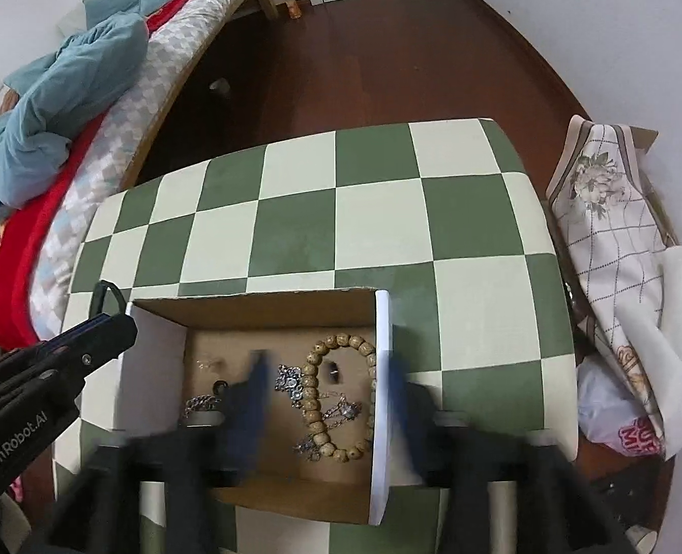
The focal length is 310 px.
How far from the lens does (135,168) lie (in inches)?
20.08

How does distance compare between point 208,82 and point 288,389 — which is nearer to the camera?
point 288,389

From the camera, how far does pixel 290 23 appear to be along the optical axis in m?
1.401

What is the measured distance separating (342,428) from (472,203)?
0.661ft

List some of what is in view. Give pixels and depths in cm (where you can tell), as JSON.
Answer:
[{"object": "open cardboard box", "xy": [382, 391]}, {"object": "wooden bead bracelet", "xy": [314, 400]}, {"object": "green-and-cream checked bench", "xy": [379, 217], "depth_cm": 25.3}]

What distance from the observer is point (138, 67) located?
468 mm

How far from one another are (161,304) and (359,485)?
0.186 m

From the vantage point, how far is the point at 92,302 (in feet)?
0.751

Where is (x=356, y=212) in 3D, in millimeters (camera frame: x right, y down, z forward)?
(13, -54, 259)

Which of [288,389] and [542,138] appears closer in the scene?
[288,389]

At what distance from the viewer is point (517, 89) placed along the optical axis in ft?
2.839

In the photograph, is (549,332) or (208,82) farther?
(208,82)

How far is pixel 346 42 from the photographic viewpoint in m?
1.161

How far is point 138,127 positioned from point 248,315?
567 mm

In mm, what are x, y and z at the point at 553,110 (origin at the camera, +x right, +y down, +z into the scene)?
(759, -588, 804)

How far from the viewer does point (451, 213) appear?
24.1cm

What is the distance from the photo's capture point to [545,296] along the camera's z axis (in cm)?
19.9

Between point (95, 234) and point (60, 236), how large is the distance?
0.356 ft
